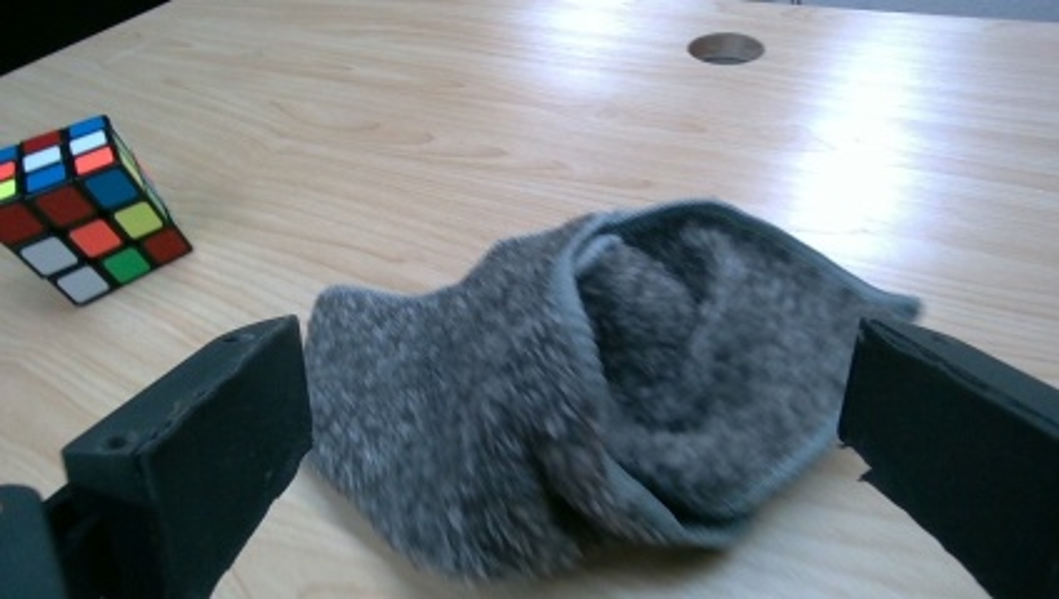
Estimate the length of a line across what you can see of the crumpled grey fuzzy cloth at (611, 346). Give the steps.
True span ≈ 9.5 cm
Edge pixels: (592, 216), (641, 542)
Span in the image = √((641 − 592)² + (542 − 216)²) = 330 px
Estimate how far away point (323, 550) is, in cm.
17.0
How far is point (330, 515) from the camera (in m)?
0.177
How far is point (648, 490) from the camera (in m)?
0.141
